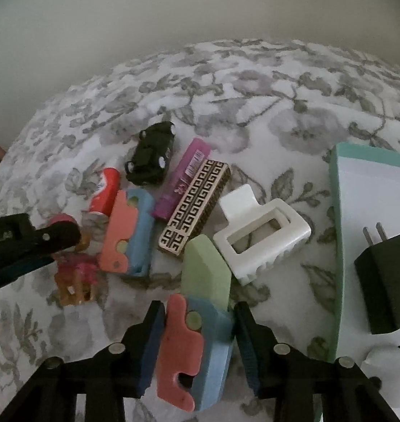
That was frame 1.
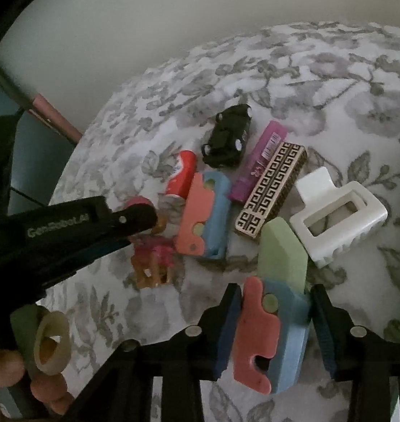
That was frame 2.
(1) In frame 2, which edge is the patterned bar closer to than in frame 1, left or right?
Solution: right
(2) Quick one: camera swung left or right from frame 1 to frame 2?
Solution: left
